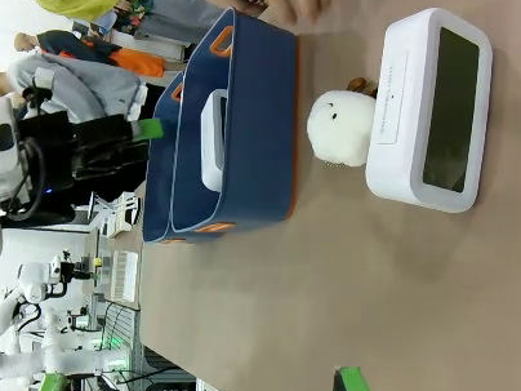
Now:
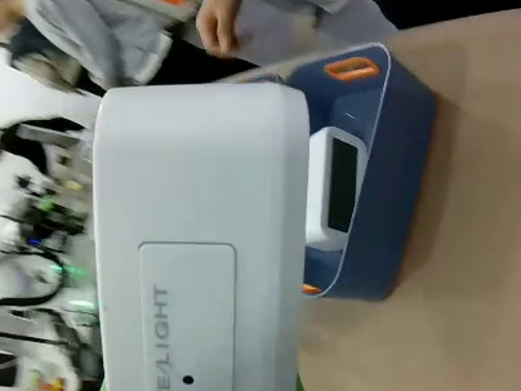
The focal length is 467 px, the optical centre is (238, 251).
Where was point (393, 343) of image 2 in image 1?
[301, 251]
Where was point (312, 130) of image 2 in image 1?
[220, 108]
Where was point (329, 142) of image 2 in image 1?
[217, 101]
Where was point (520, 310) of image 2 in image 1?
hidden
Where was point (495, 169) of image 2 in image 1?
[342, 67]
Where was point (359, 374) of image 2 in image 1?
[283, 294]
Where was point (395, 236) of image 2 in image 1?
[279, 156]
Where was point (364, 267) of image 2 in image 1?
[250, 184]
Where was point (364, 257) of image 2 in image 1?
[247, 175]
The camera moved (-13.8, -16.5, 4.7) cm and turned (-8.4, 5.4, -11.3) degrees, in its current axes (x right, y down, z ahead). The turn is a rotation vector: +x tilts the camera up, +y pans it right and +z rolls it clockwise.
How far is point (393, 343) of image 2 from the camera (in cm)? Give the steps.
Match in image 1: (301, 251)
Lens distortion: too large to triangulate
Depth by eye: about 47.5 cm
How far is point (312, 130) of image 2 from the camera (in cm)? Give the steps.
Match in image 1: (220, 108)
Lens distortion: small
Corrected for the turn = (220, 108) rotated by (8.4, -5.4, 11.3) degrees = (211, 23)
Disparity in y = 23 - 130 = -107 px
Pixels from centre = 23 - 251 = -228 px
Depth = (focal length * move down - pixels from centre * move ahead) / disparity = (467 * (-16.5) - (-228) * 4.7) / (-107) = (-7705.5 - (-1071.6)) / (-107) = -6633.9 / (-107) = 62.0 cm
